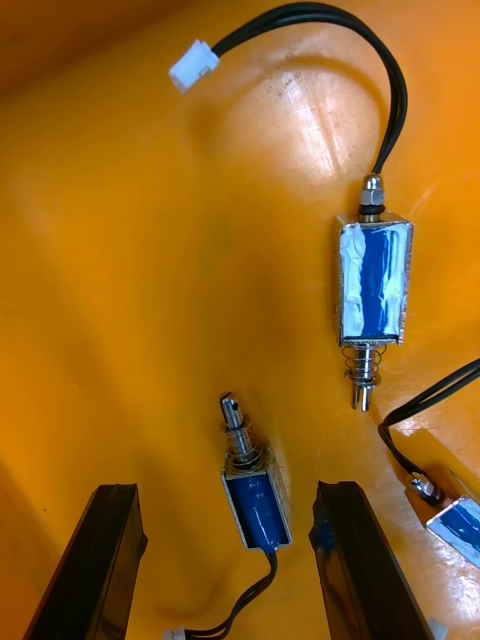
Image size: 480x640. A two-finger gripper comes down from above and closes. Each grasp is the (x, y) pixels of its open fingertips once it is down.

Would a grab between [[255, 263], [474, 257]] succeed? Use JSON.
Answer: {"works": true}

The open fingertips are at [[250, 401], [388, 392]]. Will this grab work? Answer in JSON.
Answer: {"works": false, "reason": "blocked"}

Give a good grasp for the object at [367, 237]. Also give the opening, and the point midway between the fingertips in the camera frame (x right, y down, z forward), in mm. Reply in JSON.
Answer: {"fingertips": [[289, 307], [441, 288]], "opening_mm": 39, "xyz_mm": [35, -3, 103]}

